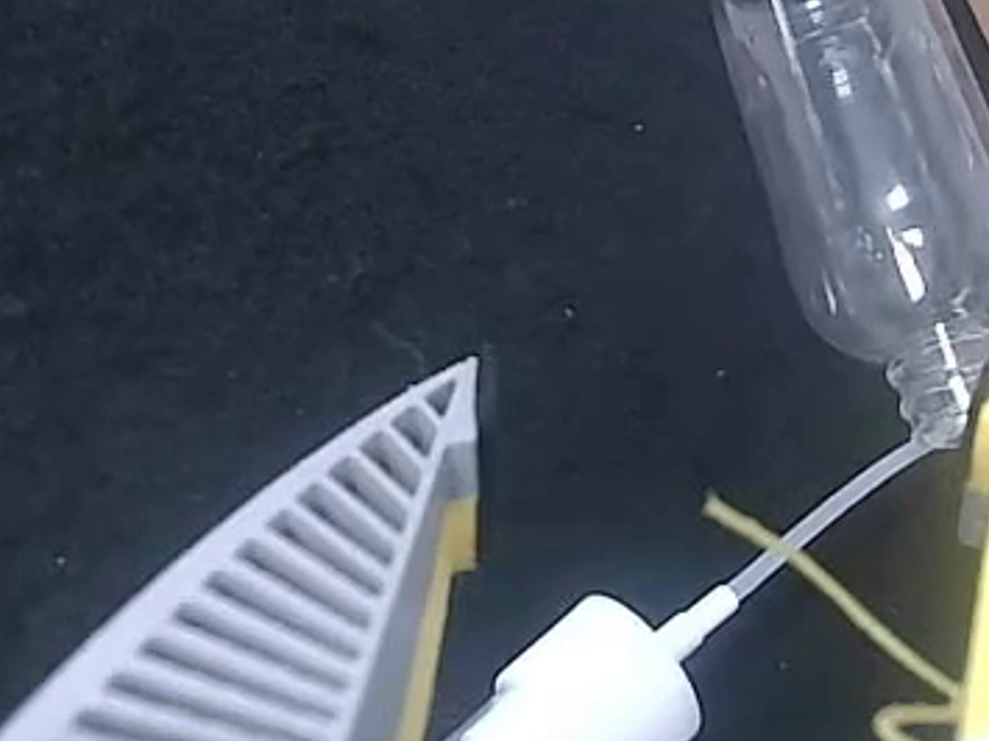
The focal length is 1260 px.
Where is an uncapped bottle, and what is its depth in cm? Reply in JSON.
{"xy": [865, 157], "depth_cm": 21.6}
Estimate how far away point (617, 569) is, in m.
0.19
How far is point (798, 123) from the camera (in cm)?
22.7
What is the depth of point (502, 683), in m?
0.17
